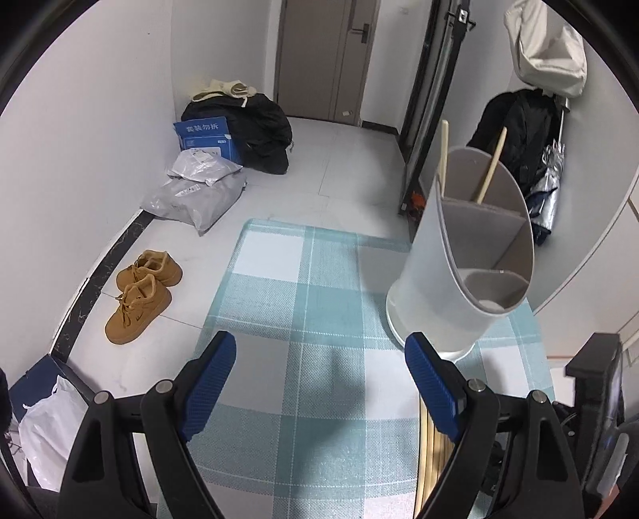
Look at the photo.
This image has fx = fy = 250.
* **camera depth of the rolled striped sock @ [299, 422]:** No rolled striped sock in view
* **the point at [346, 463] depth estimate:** 15.4 centimetres
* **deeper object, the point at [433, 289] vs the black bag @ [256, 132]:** The black bag @ [256, 132]
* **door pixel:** [320, 60]
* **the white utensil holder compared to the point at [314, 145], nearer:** The white utensil holder
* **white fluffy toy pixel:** Not in frame
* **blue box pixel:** [206, 138]
